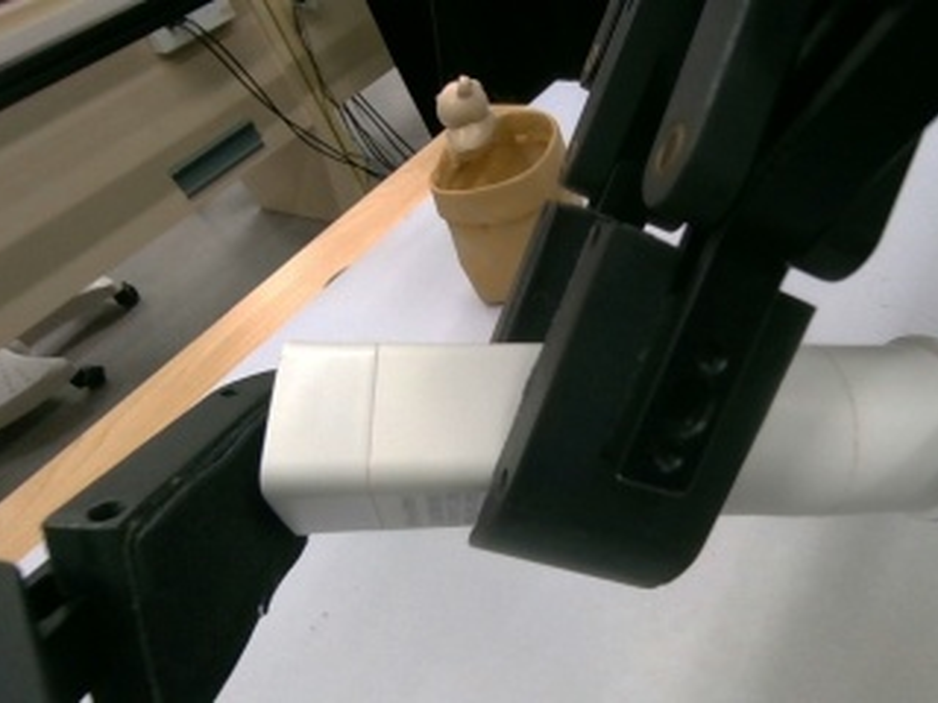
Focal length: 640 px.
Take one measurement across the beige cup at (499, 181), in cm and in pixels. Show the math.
Actual size ≈ 8.6 cm
Opposite edges: (457, 255), (539, 113)
Size in pixels = √((539 - 457)² + (255 - 113)²) = 164 px
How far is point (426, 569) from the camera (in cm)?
25.0
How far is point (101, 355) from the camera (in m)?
1.605
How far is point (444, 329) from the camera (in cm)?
35.2
